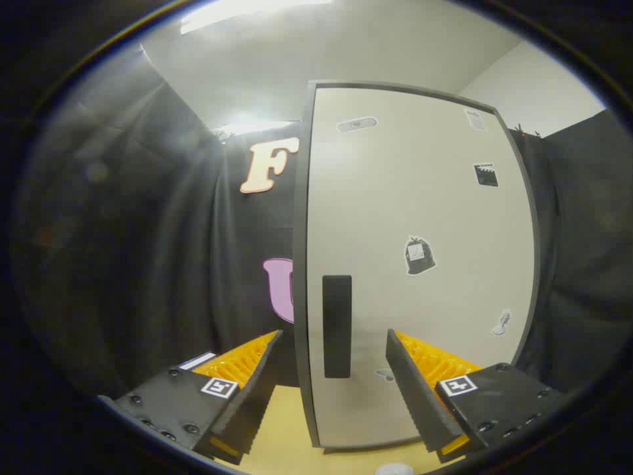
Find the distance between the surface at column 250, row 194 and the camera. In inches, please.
37.5 in
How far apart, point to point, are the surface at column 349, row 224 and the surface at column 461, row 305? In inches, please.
7.1 in
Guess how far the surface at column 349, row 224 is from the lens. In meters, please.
0.237 m
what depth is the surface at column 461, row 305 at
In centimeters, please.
20.8 cm
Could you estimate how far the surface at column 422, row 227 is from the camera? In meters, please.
0.228 m
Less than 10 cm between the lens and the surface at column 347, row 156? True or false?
false
